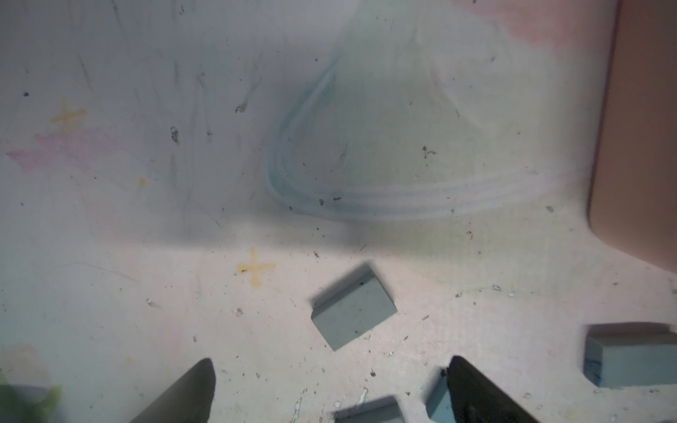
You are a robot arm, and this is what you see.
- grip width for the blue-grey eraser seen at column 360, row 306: 2.6 centimetres
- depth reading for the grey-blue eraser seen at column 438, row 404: 14.0 centimetres
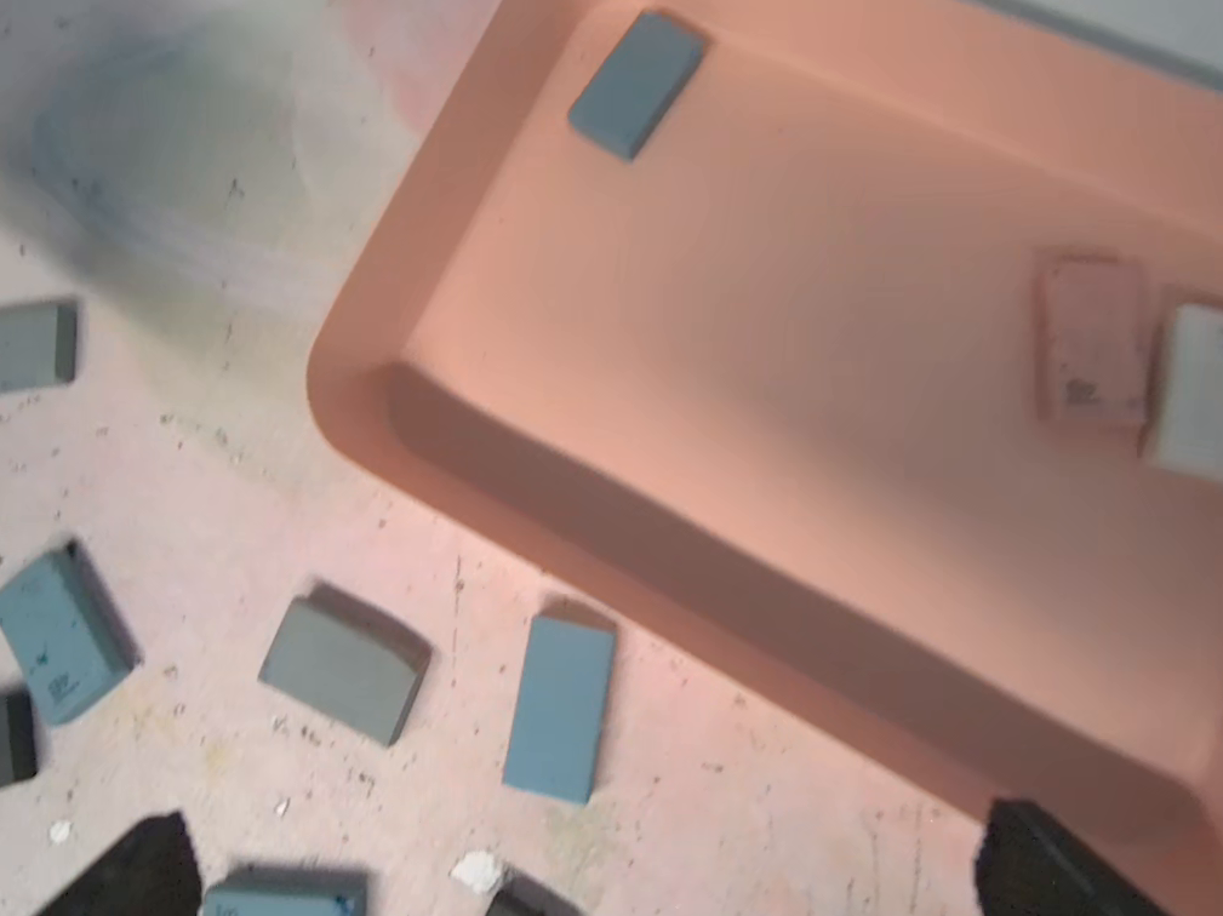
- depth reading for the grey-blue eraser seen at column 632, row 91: 27.3 centimetres
